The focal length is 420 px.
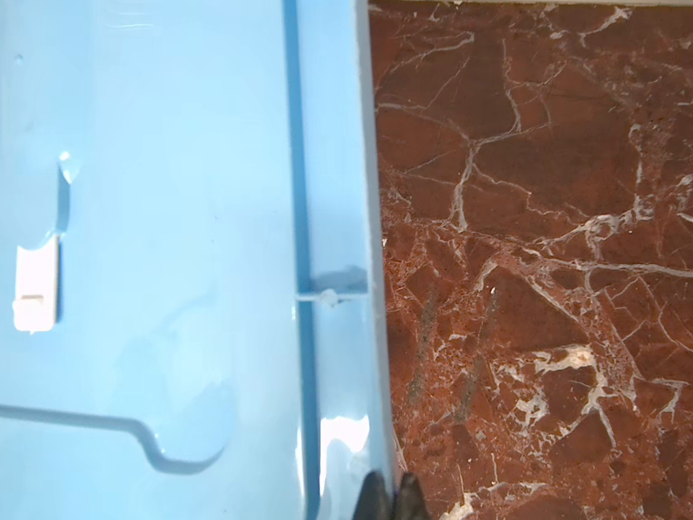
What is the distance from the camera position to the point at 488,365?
1.118ft

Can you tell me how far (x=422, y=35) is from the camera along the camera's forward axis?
16.08 inches

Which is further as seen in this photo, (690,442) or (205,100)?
(690,442)

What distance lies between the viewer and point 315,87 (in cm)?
10.1

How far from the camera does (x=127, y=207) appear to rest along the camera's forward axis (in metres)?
0.130

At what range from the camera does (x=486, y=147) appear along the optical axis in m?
0.379

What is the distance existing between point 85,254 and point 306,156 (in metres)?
0.081

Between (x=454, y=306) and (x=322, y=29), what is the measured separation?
286mm

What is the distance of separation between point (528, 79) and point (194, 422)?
40.3 cm

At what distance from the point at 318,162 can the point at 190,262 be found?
0.046 meters

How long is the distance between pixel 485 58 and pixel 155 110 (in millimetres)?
364

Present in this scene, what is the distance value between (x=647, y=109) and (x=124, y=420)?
46.2cm

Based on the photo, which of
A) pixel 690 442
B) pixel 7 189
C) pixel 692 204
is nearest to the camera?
pixel 7 189

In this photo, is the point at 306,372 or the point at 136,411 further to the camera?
the point at 136,411

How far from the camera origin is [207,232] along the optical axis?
11.6cm

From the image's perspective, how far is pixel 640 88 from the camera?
37.5cm

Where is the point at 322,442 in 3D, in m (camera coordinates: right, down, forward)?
(-0.005, 0.040, 0.101)

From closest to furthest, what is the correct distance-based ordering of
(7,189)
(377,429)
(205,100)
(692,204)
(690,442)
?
(377,429)
(205,100)
(7,189)
(690,442)
(692,204)

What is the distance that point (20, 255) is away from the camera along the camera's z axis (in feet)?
0.487

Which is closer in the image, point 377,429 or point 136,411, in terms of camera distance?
point 377,429

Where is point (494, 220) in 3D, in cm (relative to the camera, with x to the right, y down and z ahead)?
(13.4, -3.3, 36.4)

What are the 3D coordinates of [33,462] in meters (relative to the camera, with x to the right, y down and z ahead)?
(-0.100, 0.061, 0.146)

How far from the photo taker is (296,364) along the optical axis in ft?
0.331
